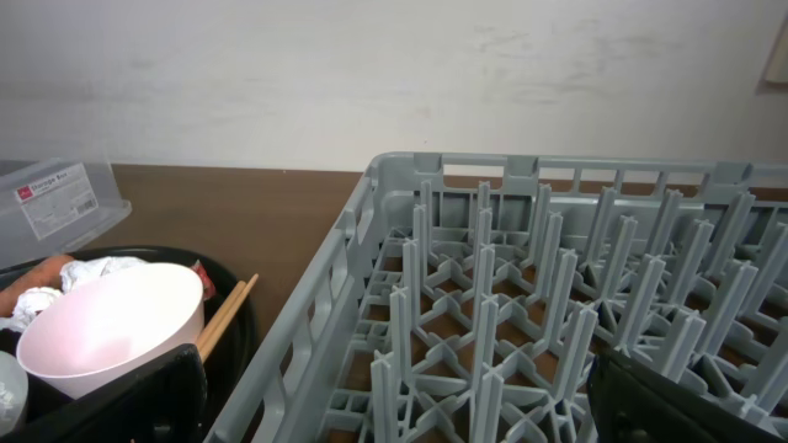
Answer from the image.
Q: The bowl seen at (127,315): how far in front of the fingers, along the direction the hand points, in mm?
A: 203
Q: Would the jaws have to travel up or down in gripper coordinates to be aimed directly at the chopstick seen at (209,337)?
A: down
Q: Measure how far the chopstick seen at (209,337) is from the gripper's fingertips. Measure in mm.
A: 258
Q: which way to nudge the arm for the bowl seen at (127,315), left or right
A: left
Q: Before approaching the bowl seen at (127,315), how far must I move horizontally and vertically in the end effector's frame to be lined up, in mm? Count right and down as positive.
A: (-228, 145)
